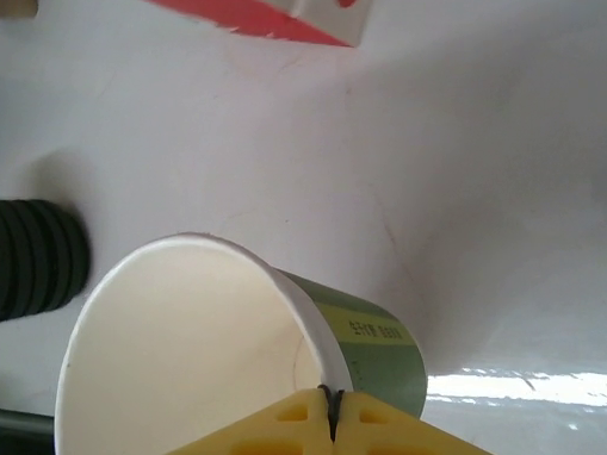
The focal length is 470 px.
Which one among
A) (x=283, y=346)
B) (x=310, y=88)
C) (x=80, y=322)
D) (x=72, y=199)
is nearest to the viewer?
(x=80, y=322)

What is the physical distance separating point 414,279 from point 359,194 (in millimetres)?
50

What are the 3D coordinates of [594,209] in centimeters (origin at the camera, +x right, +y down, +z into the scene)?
(11.3, -0.7, 17.5)

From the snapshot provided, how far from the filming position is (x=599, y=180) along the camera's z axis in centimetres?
17.4

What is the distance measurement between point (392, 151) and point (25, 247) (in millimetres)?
259

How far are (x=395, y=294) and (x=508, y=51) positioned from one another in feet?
0.386

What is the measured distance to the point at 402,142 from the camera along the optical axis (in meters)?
0.219

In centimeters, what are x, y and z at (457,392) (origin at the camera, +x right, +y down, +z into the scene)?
(7.2, 7.7, 21.1)

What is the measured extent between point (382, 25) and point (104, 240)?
25.4 cm

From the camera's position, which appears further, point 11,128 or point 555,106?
point 11,128

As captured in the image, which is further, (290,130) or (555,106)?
(290,130)

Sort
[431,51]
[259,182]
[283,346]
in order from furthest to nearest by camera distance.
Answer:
[259,182] > [431,51] > [283,346]

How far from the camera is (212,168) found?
0.952ft

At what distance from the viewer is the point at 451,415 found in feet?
0.700

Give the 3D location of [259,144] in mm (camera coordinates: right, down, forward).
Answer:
(-25, -46, 268)

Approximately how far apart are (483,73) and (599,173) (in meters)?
0.062

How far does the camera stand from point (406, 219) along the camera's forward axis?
0.220 meters

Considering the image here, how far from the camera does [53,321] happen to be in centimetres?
41.1

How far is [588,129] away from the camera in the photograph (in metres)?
0.175

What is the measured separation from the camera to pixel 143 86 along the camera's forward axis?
32.1cm

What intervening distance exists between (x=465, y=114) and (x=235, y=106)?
0.134 m

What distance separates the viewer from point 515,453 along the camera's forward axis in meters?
0.197

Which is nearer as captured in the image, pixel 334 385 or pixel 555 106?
pixel 334 385
